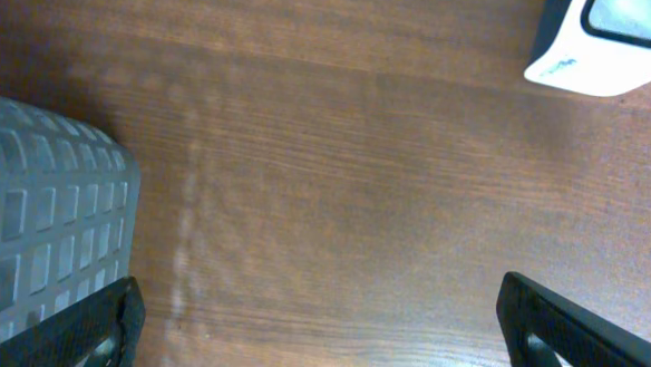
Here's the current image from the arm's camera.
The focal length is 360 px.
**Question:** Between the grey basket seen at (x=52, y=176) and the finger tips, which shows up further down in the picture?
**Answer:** The finger tips.

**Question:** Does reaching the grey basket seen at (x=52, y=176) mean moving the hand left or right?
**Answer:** Left.

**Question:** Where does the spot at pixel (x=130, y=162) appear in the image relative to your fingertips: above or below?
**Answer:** Above.

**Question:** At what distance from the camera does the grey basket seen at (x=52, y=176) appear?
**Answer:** ~20.8 cm.

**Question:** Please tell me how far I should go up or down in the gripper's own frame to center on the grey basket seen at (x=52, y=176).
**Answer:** Down by 2.4 cm.

